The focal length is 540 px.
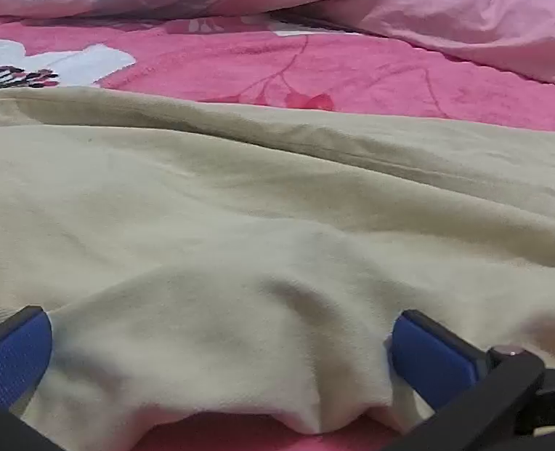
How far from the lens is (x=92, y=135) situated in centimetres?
24.1

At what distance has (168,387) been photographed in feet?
0.410

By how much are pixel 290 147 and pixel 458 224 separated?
0.095m

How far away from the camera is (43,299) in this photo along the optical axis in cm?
14.6

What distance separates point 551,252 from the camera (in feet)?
0.697

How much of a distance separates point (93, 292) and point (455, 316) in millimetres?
115

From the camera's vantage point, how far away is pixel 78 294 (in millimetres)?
152

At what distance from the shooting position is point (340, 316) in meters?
0.153

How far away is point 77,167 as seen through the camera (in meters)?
0.209

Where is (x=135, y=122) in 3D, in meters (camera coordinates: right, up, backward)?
(-0.072, 0.052, -0.267)

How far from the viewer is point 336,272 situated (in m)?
0.168

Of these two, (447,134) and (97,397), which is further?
(447,134)

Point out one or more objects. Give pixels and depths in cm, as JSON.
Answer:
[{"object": "bed", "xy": [289, 63], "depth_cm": 44.1}]

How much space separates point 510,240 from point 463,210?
24 mm

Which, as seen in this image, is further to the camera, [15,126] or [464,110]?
[464,110]

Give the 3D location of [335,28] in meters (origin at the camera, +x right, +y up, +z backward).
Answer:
(0.069, 0.221, -0.584)

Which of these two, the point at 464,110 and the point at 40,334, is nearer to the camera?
the point at 40,334

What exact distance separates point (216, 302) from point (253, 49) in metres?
0.344
